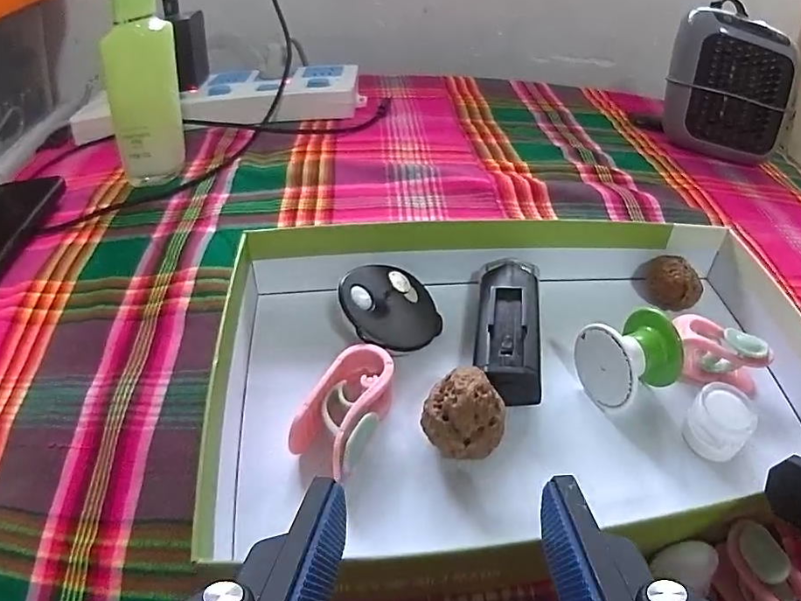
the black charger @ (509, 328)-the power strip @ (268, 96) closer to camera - the black charger
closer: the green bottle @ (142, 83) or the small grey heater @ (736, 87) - the green bottle
